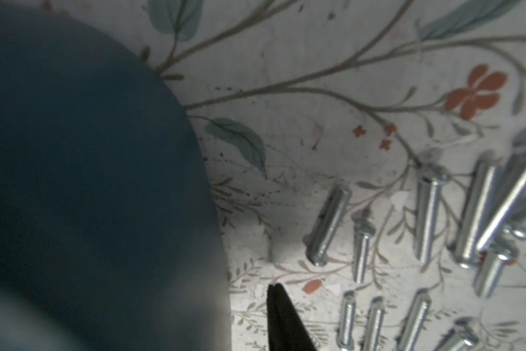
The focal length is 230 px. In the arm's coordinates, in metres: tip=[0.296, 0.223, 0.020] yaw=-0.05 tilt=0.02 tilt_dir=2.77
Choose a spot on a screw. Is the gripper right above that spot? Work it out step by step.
Screw: at (328, 221)
Spot straight below the gripper: (252, 267)
Gap right in the picture ≈ 0.029 m
Gap up in the picture ≈ 0.028 m
Picture right, in the arm's axes = (cos(yaw), sin(yaw)) = (cos(-0.05), sin(-0.05)) = (0.999, -0.050)
Picture up, in the arm's axes = (-sin(yaw), cos(yaw)) = (0.050, 0.999)
Move = gap right × picture right + gap up × picture up = 0.029 × (0.999, -0.050) + 0.028 × (0.050, 0.999) = (0.030, 0.027) m
New position = tip + move = (0.296, 0.223) + (0.030, 0.027) = (0.326, 0.250) m
Length of the move = √(0.030² + 0.027²) = 0.040 m
Lined up (within 0.02 m)? 0.040 ≥ 0.02, so no
